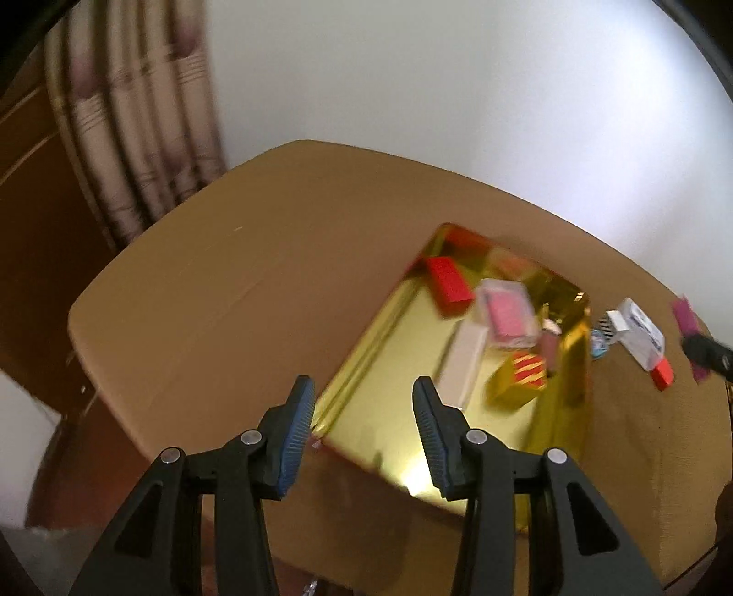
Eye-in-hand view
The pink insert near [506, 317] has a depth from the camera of 9.2 inches.
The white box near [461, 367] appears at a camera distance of 7.9 inches.
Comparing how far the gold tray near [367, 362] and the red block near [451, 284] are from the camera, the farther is the red block.
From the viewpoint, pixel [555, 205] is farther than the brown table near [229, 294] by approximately 6.1 inches.
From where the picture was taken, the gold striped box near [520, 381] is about 7.1 inches away.
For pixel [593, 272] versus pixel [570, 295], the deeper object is pixel [593, 272].
